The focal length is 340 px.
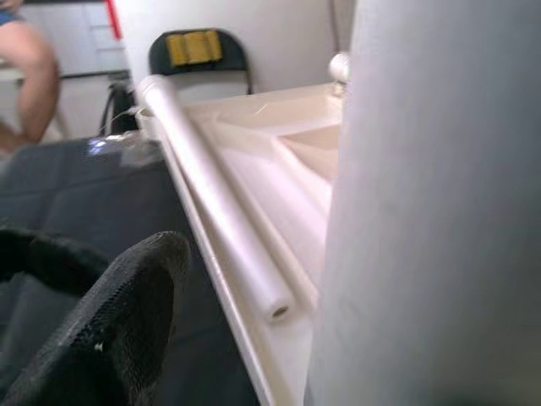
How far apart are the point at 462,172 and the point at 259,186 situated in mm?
292

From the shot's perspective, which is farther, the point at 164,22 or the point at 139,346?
the point at 164,22

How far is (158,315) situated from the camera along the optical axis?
74 mm

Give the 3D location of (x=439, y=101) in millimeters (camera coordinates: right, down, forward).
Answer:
(31, -18, 62)

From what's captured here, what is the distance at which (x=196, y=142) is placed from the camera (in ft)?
1.182

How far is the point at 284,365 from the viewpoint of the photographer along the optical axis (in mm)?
186

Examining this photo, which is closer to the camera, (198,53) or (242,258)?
(242,258)

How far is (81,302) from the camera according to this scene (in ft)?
0.215

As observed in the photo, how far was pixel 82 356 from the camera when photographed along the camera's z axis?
55 mm

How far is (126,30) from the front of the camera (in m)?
0.827

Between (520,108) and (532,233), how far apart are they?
0.89 inches

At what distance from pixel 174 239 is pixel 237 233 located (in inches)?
6.29

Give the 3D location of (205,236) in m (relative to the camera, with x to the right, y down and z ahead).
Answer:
(-0.047, 0.028, 0.251)

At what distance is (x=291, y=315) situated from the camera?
0.212 m

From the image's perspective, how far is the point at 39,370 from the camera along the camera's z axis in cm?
5.3

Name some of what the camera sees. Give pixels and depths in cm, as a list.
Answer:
- chair (195,50): 86.1 cm

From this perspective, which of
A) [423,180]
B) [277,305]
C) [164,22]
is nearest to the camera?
[423,180]

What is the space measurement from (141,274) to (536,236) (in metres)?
0.076
